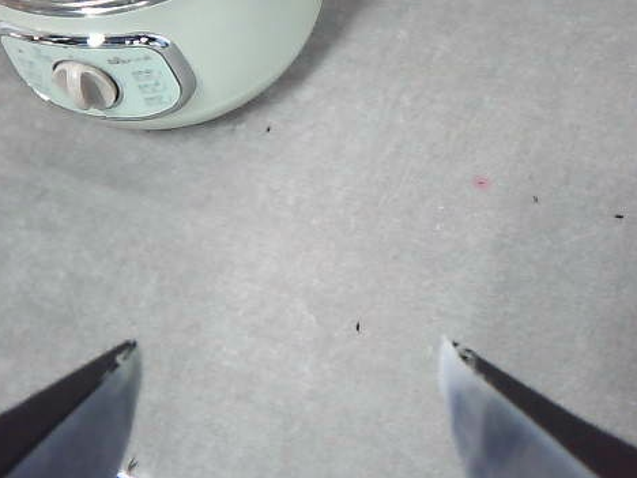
Looking down the gripper's axis, how far ahead of the tips is the pot seen at <125, 42>, in cm? Digits only. Answer: 25.8
Looking at the image, is the pot seen at <125, 42> situated on the gripper's left or right? Answer: left
Would the jaws have to travel up or down in the wrist-cam image to be aimed directly at the pot seen at <125, 42>? Answer: up
